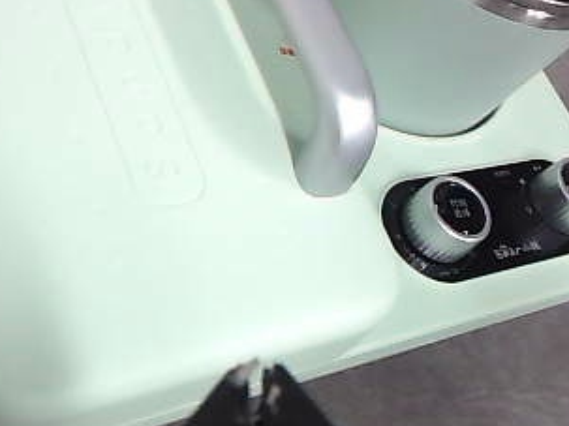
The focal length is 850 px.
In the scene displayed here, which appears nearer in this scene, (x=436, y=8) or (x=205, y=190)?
(x=205, y=190)

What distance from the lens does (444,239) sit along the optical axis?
0.349 metres

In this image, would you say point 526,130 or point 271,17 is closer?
point 271,17

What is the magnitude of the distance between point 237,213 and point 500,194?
6.37 inches

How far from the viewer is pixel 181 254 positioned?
0.268 meters

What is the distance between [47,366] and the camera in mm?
235

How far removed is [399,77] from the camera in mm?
366

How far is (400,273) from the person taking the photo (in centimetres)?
35.0

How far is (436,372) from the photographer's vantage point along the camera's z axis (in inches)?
16.12

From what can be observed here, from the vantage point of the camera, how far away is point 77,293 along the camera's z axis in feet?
0.815

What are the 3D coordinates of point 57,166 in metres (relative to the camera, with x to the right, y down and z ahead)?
(-0.072, -0.015, 0.267)

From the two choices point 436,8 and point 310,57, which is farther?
point 436,8

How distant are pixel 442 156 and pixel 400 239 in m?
0.061

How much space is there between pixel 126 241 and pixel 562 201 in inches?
8.60

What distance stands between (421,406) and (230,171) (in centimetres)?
16.7

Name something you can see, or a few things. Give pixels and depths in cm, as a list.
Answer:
- curved silver handle (290, 21): 29.9 cm

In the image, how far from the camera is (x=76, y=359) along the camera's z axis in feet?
0.784

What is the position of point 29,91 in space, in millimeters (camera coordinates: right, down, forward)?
(-84, -40, 278)
